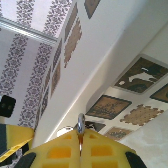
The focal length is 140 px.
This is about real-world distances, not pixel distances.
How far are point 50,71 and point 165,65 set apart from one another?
16.6 cm

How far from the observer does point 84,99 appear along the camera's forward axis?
0.09 meters

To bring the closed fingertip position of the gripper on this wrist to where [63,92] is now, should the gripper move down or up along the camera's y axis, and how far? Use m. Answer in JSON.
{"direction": "up", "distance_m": 0.029}

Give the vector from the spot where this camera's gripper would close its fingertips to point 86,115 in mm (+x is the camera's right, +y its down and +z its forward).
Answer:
(5, -11, 18)

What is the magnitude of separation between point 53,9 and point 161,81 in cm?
60.6

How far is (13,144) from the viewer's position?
0.18 m

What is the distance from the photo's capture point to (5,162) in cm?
22.8

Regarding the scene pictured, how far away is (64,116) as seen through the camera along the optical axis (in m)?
0.10

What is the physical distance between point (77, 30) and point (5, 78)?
655 mm

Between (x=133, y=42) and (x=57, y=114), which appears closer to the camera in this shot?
(x=133, y=42)

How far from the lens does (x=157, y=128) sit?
125 mm

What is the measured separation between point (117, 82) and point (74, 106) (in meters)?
0.03

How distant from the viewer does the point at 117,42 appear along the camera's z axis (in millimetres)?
64

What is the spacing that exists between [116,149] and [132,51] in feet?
0.16

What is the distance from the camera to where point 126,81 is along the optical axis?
8.7 cm

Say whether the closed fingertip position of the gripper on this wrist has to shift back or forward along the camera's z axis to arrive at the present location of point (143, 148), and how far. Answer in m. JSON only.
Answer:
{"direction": "forward", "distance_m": 0.039}

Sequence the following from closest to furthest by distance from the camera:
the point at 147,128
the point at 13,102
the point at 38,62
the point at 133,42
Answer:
1. the point at 133,42
2. the point at 147,128
3. the point at 13,102
4. the point at 38,62

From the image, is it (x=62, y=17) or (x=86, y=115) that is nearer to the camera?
(x=86, y=115)

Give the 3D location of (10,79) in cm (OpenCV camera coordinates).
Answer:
(-36.6, -2.0, 66.6)

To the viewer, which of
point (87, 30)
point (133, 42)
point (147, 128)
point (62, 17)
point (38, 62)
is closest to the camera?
point (133, 42)

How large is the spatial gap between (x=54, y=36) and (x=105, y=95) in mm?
744

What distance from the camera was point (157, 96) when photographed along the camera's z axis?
4.05 inches

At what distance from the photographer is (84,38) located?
10.1 cm

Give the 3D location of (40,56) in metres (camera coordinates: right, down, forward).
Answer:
(-0.242, -0.153, 0.750)

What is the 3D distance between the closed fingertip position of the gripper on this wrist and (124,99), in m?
0.04

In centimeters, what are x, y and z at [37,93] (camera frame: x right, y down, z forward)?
(-24.1, 4.9, 71.1)

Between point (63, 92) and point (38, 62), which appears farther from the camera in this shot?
point (38, 62)
